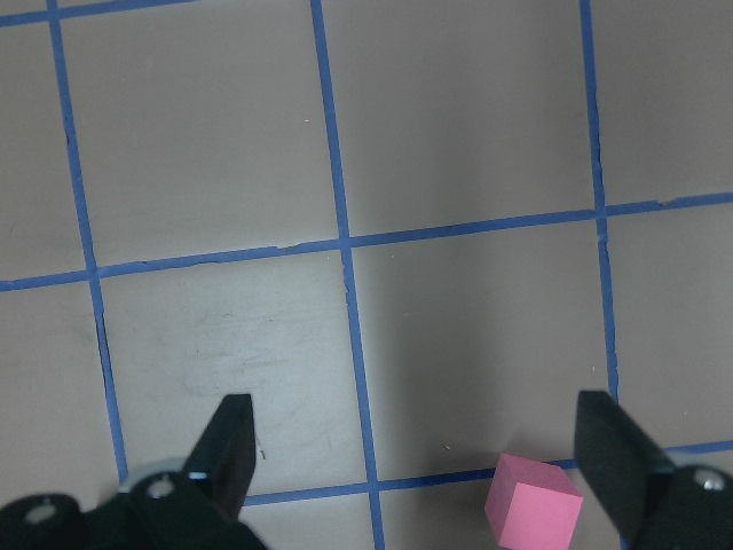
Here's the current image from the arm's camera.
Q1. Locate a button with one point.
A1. I can't see the button here.

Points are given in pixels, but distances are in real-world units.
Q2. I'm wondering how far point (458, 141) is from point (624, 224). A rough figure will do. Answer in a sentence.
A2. Taking depth into account, point (624, 224) and point (458, 141) are 172 millimetres apart.

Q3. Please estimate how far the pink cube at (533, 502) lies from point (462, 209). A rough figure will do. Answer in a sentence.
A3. A straight line from the pink cube at (533, 502) to point (462, 209) would be 262 millimetres long.

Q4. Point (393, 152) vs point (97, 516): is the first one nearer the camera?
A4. no

